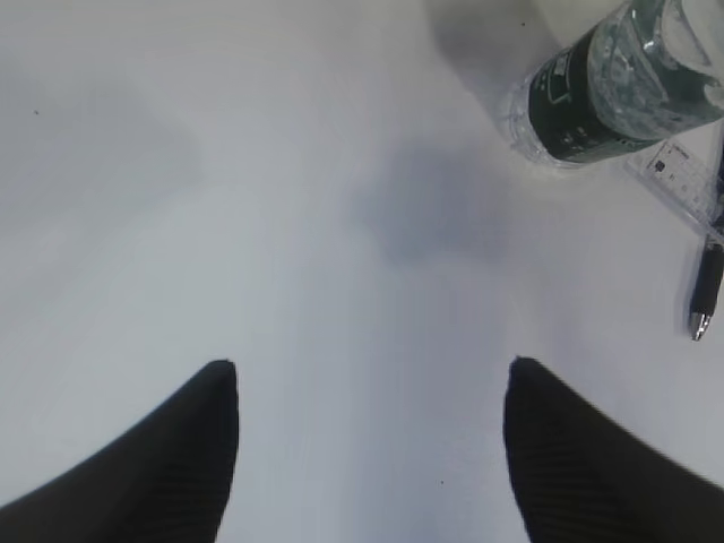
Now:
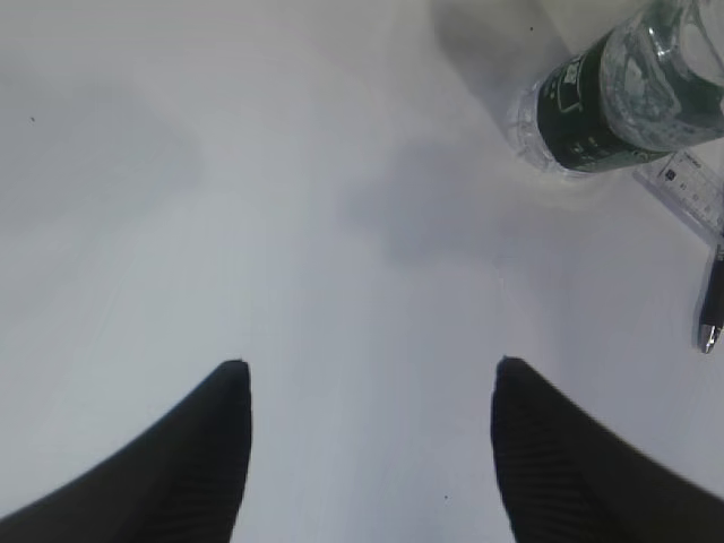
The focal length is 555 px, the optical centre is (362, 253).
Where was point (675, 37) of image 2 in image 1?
[659, 27]
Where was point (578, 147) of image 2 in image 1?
[568, 137]
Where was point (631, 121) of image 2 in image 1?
[619, 111]
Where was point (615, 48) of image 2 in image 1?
[602, 39]
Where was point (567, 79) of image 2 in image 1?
[556, 71]
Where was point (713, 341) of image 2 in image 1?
[703, 329]
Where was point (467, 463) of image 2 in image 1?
[464, 449]
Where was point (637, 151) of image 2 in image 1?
[625, 139]
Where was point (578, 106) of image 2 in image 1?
[567, 97]
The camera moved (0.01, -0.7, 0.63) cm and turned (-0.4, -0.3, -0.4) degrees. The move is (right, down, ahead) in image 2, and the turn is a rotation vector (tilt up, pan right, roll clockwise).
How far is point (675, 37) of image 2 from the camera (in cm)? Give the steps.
Match in image 1: (659, 27)
Lens distortion: small
Without the rotation = (659, 27) rotated by (0.4, 0.3, 0.4) degrees = (665, 24)
Shift in y = 24 - 37 = -13 px
Pixels from centre = 24 - 253 = -229 px
Depth = (focal length × move down - pixels from centre × move ahead) / shift = (555 × (-0.7) - (-229) × 0.63) / (-13) = (-388.5 - (-144.27)) / (-13) = -244.23 / (-13) = 18.8 cm
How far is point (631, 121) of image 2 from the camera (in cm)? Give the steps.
Match in image 1: (619, 111)
Lens distortion: small
Without the rotation = (619, 111) rotated by (0.4, 0.3, 0.4) degrees = (624, 108)
Shift in y = 108 - 121 = -13 px
Pixels from centre = 108 - 253 = -145 px
Depth = (focal length × move down - pixels from centre × move ahead) / shift = (555 × (-0.7) - (-145) × 0.63) / (-13) = (-388.5 - (-91.35)) / (-13) = -297.15 / (-13) = 22.9 cm
